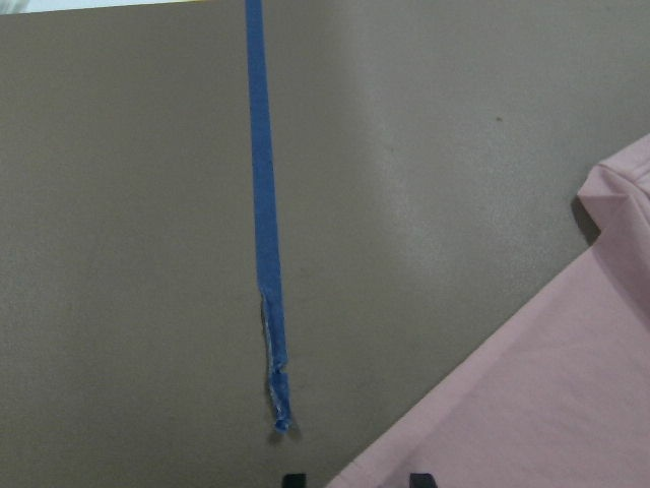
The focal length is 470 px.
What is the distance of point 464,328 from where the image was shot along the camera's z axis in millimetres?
186

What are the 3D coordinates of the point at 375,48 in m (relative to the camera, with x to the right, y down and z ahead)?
(0.028, -0.112, 0.266)

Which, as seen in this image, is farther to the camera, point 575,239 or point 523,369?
point 575,239

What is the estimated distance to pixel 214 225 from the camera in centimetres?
21.0

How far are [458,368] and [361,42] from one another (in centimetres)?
18.8

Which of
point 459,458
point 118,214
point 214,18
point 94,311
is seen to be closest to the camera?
point 459,458

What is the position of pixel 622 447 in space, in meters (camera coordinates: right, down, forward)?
(0.104, 0.071, 0.165)

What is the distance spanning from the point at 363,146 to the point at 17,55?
8.03 inches

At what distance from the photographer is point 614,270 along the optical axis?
0.20m

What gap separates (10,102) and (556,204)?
0.28 meters

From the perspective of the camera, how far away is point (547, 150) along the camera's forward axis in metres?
0.23

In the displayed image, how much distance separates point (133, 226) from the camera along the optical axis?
209mm

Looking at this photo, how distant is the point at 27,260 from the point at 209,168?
0.286ft

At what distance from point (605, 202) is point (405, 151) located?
0.09 metres

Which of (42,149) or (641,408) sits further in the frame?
(42,149)

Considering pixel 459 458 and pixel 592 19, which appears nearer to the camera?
pixel 459 458

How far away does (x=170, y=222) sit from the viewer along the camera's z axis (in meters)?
0.21

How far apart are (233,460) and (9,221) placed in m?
0.15

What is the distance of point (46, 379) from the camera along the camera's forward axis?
176 millimetres

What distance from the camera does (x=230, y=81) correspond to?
9.99 inches

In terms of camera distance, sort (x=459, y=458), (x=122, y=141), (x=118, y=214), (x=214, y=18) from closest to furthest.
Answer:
(x=459, y=458) → (x=118, y=214) → (x=122, y=141) → (x=214, y=18)

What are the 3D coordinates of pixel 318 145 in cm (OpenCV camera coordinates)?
(-0.3, -4.9, 23.1)

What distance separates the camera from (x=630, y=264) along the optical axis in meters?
0.20
